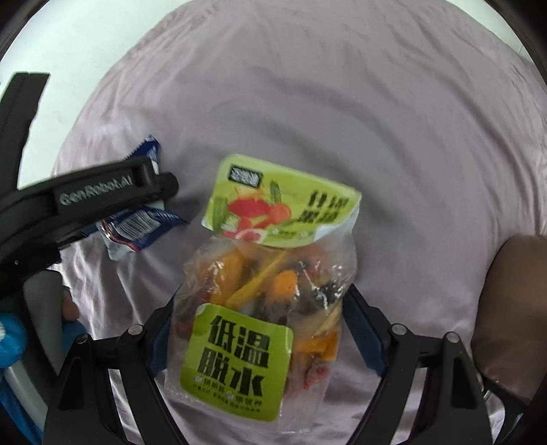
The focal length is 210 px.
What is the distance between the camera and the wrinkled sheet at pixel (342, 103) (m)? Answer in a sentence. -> Seen from the camera, the wrinkled sheet at pixel (342, 103) lies at a depth of 0.123m.
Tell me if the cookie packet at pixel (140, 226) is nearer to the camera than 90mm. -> Nope.
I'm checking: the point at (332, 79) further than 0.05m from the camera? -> Yep.
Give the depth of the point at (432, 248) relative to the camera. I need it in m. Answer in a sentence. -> The distance from the camera to the point at (432, 248) is 0.095m.
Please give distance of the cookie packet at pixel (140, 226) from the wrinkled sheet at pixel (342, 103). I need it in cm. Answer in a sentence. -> As the crow flies, the cookie packet at pixel (140, 226) to the wrinkled sheet at pixel (342, 103) is 16.3cm.
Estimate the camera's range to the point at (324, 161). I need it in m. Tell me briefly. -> The depth of the point at (324, 161) is 0.117m.
